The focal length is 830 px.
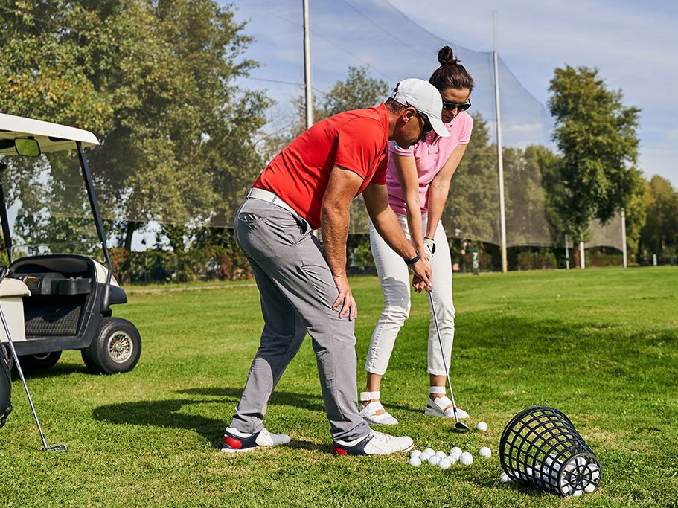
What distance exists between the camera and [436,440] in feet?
13.3

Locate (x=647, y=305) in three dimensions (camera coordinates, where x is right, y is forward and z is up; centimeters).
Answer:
(403, 1079, -67)

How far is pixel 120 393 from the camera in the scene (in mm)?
5730

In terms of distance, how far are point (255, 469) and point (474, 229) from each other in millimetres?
28887

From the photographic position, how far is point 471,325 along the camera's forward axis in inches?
364

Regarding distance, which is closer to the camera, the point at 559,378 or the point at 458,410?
the point at 458,410

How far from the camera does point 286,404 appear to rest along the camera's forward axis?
202 inches

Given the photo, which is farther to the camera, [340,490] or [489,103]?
[489,103]

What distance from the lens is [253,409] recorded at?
3935 mm

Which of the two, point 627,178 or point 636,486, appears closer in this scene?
point 636,486

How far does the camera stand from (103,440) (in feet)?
13.8

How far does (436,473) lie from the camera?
3.43 m

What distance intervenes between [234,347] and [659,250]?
247 ft

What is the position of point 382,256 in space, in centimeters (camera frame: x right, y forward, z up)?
(25, 466, -1)

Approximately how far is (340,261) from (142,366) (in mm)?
4067

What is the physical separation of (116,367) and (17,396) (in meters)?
1.15

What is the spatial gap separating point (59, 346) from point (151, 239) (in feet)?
55.1

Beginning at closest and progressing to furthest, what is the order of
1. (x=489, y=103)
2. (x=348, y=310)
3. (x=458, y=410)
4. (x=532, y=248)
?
(x=348, y=310)
(x=458, y=410)
(x=489, y=103)
(x=532, y=248)

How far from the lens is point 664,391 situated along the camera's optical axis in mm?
5475

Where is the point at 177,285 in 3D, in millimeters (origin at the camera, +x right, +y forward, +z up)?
(-4485, 23369, -861)

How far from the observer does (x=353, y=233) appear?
2387 cm

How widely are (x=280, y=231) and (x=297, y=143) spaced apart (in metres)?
0.40

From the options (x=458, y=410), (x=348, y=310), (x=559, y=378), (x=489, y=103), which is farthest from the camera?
(x=489, y=103)
